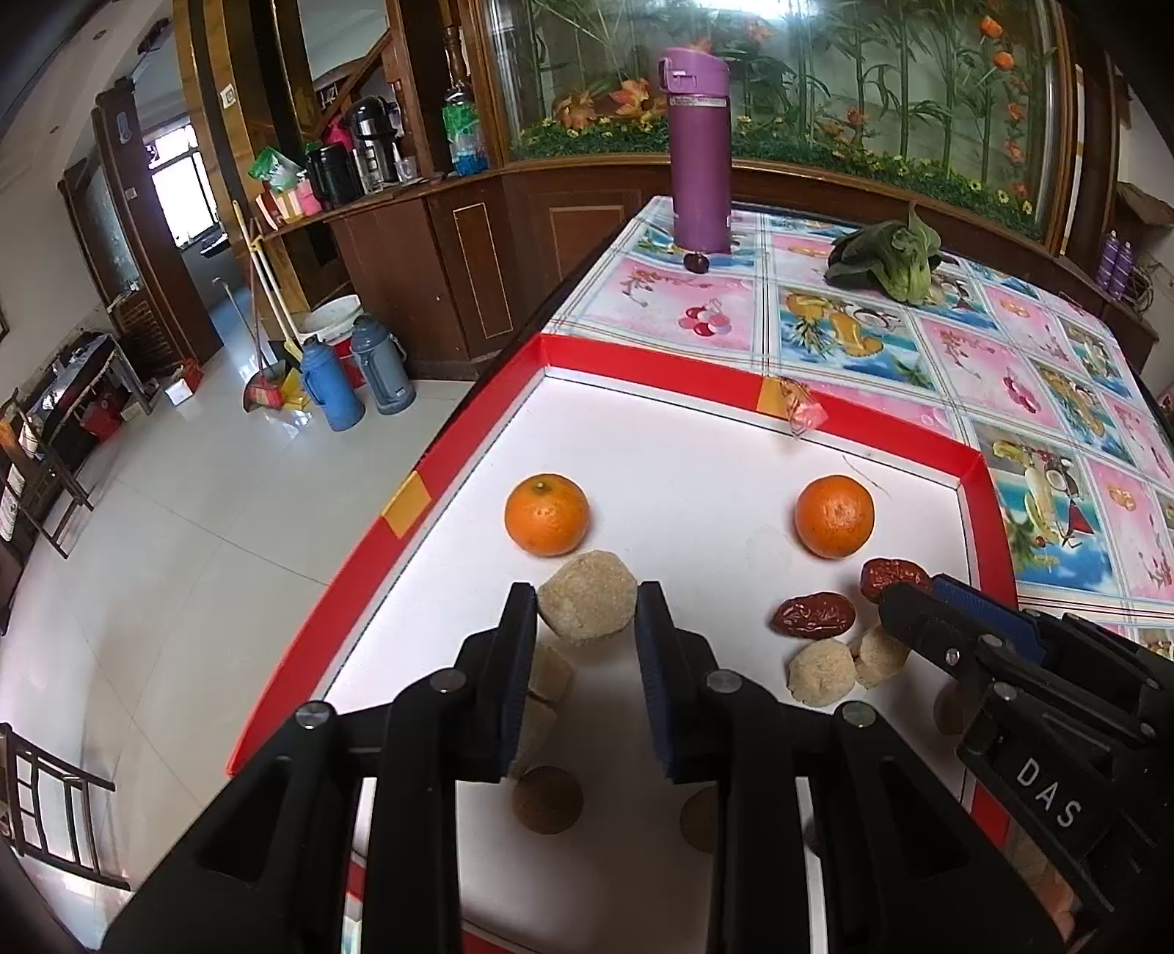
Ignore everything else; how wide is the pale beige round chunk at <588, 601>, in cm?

2.6 cm.

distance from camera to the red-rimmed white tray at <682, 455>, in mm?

212 mm.

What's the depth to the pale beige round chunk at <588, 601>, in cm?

11.4 cm.

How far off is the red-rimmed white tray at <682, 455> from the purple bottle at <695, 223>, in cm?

31.6 cm.

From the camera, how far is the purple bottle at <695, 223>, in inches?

15.5 in.

